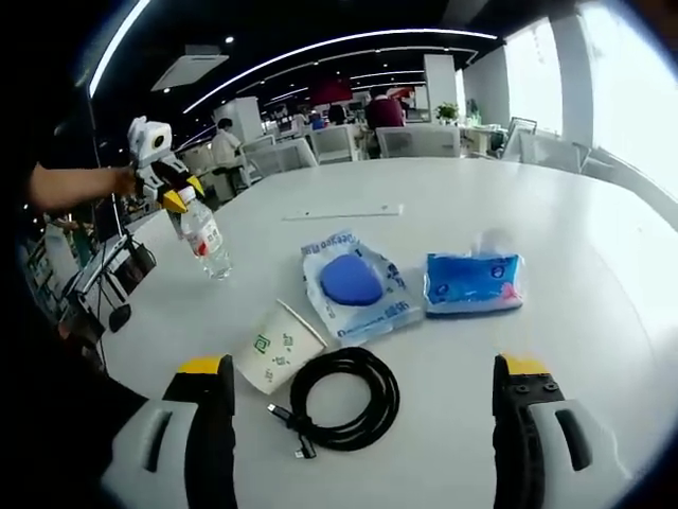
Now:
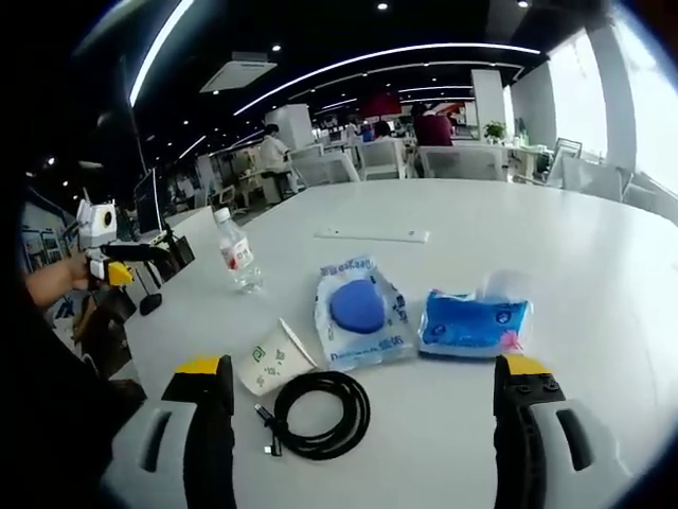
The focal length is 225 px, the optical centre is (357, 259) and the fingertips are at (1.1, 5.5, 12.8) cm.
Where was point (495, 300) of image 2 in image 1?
[488, 256]
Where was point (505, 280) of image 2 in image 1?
[494, 237]
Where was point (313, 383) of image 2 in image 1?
[328, 366]
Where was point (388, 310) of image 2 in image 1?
[383, 279]
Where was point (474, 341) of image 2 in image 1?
[477, 296]
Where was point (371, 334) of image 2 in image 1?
[372, 305]
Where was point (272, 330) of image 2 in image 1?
[271, 314]
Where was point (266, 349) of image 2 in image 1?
[270, 336]
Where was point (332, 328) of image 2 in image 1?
[329, 305]
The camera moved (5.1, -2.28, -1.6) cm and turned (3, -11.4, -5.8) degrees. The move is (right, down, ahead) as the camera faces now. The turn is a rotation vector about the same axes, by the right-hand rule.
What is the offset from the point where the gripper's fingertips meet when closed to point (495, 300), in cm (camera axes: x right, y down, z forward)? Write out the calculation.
Match in image 1: (488, 256)
Lens distortion: large, but it mostly cancels out here
With the camera's turn undone = (488, 256) rotated by (-3, 11.4, 5.8) degrees = (556, 286)
Parallax in x = 556 - 495 = 61 px
Pixels from centre = 556 - 357 = 199 px
Depth = (focal length * move right - pixels from centre * move ahead) / parallax = (225 * 5.1 - 199 * (-1.6)) / 61 = (1147.5 - (-318.4)) / 61 = 1465.9 / 61 = 24.0 cm
Right of the camera ~ 17.1 cm
Down from the camera ~ 5.2 cm
From the fingertips = (right, down, depth) - fingertips = (17.1, 5.2, 24.0) - (1.1, 5.5, 12.8) = (16.0, -0.3, 11.2) cm
Would the fingertips close on that exact spot? no
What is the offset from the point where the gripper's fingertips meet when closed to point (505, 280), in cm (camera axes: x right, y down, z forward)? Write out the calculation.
Match in image 1: (494, 237)
Lens distortion: large, but it mostly cancels out here
With the camera's turn undone = (494, 237) rotated by (-3, 11.4, 5.8) degrees = (566, 265)
Parallax in x = 566 - 505 = 61 px
Pixels from centre = 566 - 357 = 209 px
Depth = (focal length * move right - pixels from centre * move ahead) / parallax = (225 * 5.1 - 209 * (-1.6)) / 61 = (1147.5 - (-334.4)) / 61 = 1481.9 / 61 = 24.3 cm
Right of the camera ~ 19.0 cm
Down from the camera ~ 2.7 cm
From the fingertips = (right, down, depth) - fingertips = (19.0, 2.7, 24.3) - (1.1, 5.5, 12.8) = (17.9, -2.8, 11.5) cm
Would the fingertips close on that exact spot? no
